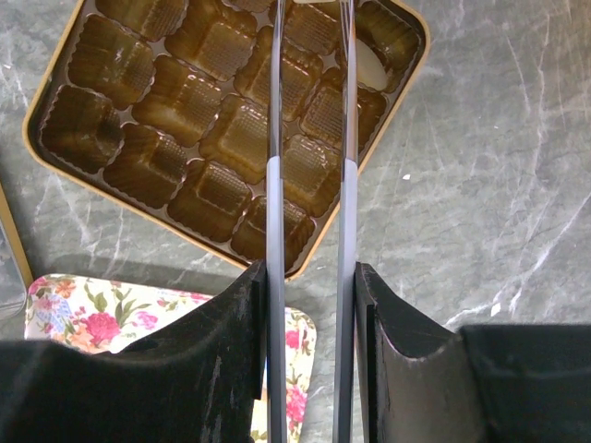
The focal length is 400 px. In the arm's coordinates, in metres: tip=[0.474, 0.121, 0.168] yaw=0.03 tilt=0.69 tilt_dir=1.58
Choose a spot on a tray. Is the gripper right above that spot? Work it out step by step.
Tray: pixel (145, 124)
Where the gripper would land: (318, 221)
Gap right in the picture ≈ -0.103 m
Gap up in the picture ≈ 0.059 m
Picture right, in the arm's axes = (cos(yaw), sin(yaw)) = (cos(0.03), sin(0.03)) = (1.000, 0.030)
Picture up, in the arm's axes = (-sin(yaw), cos(yaw)) = (-0.030, 1.000)
Move = gap right × picture right + gap up × picture up = -0.103 × (1.000, 0.030) + 0.059 × (-0.030, 1.000) = (-0.105, 0.056) m
New position = tip + move = (0.474, 0.121) + (-0.105, 0.056) = (0.369, 0.177) m
Length of the move = √((-0.105)² + 0.056²) = 0.119 m
Lined up (within 0.02 m)? 0.119 ≥ 0.02, so no
